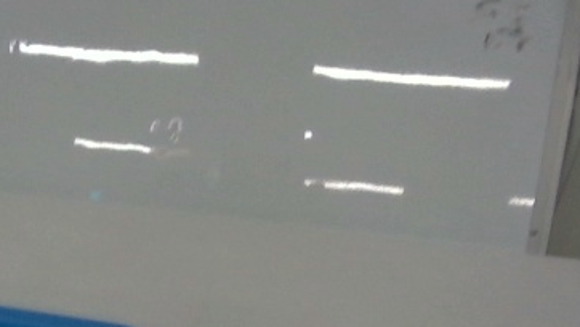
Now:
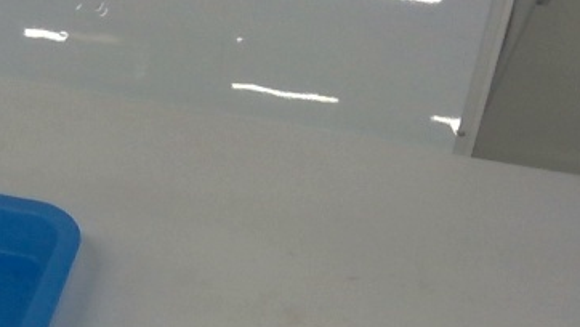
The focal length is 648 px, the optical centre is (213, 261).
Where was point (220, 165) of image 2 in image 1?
[290, 277]
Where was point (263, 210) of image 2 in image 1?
[334, 321]
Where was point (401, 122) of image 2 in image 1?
[469, 224]
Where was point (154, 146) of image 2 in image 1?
[226, 262]
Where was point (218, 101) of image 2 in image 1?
[286, 214]
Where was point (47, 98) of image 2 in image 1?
[125, 221]
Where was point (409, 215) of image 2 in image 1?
[484, 319]
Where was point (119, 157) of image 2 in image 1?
[193, 274]
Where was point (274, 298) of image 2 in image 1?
out of view
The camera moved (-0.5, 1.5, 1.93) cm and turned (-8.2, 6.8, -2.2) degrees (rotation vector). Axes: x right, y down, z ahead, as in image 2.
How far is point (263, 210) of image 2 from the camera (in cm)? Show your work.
Same point in image 1: (334, 321)
Lens distortion: small
Corrected for the turn = (334, 321) rotated by (8.2, -6.8, 2.2) degrees = (255, 231)
Parallax in y = 231 - 210 = 21 px
Pixels from centre = 231 - 261 = -30 px
Depth = (focal length * move down - pixels from centre * move ahead) / parallax = (648 * 1.5 - (-30) * 1.93) / 21 = (972 - (-57.9)) / 21 = 1029.9 / 21 = 49.0 cm
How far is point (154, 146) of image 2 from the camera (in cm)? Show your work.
Same point in image 1: (226, 262)
Lens distortion: small
Corrected for the turn = (226, 262) rotated by (8.2, -6.8, 2.2) degrees = (150, 167)
Parallax in y = 167 - 146 = 21 px
Pixels from centre = 167 - 261 = -94 px
Depth = (focal length * move down - pixels from centre * move ahead) / parallax = (648 * 1.5 - (-94) * 1.93) / 21 = (972 - (-181.42)) / 21 = 1153.42 / 21 = 54.9 cm
